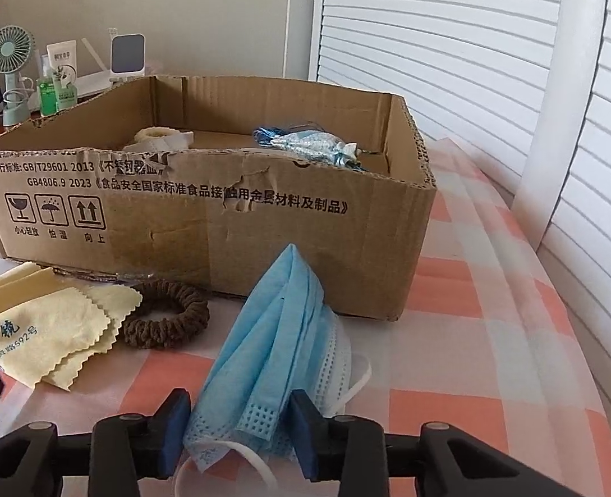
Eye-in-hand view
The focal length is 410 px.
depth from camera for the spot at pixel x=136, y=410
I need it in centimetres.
15.3 cm.

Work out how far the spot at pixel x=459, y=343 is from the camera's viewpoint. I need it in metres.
0.204 m.

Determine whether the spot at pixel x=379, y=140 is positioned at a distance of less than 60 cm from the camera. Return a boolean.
True

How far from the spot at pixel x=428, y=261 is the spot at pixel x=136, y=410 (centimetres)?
19.5 cm.

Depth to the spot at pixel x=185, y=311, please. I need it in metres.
0.190 m.

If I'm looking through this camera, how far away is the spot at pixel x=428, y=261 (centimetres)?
26.4 cm.

